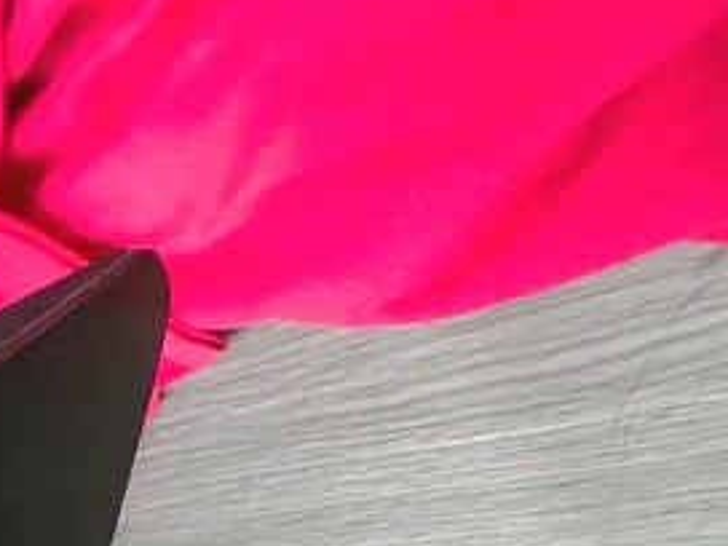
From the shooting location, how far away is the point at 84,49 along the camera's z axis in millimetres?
259

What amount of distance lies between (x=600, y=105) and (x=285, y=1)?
0.073 metres

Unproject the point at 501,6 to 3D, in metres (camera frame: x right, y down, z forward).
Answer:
(0.027, -0.051, 0.197)

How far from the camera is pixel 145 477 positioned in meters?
0.370

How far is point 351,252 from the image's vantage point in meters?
0.240

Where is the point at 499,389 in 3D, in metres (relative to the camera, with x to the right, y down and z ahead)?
(0.034, 0.028, 0.260)

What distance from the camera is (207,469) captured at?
34.7 centimetres

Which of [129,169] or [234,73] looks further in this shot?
[129,169]

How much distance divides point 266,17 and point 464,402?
108 millimetres

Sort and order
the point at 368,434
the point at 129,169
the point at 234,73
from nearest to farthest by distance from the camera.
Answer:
the point at 234,73
the point at 129,169
the point at 368,434

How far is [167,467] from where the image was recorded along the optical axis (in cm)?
36.0

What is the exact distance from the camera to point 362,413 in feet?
0.961

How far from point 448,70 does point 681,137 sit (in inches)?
1.96

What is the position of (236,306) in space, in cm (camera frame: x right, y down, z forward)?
(-3.2, 0.8, 27.4)

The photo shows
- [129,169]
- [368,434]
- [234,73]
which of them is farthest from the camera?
[368,434]

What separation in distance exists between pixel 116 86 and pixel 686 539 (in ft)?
0.572

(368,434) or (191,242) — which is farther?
(368,434)

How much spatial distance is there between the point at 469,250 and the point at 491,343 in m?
0.039

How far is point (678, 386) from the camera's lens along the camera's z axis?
229mm

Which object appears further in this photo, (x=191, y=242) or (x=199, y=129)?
(x=191, y=242)

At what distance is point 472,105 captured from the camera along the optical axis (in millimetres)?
207

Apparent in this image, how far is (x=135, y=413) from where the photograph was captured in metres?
0.145
